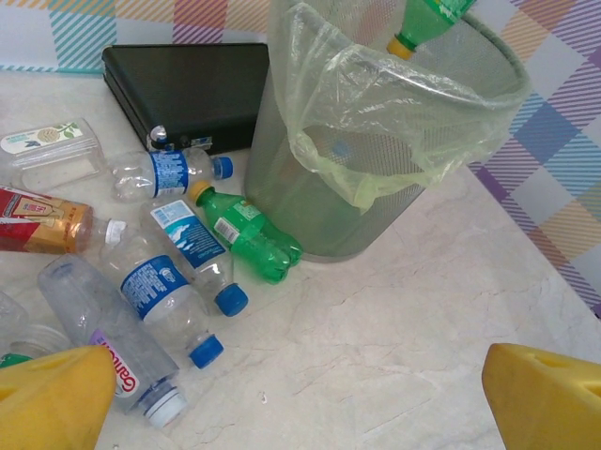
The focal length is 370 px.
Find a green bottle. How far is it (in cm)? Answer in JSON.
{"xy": [247, 232], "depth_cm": 42.8}
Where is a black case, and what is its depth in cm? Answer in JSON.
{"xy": [184, 96], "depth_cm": 51.8}
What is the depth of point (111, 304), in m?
0.335
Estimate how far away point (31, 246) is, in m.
0.361
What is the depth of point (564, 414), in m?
0.067
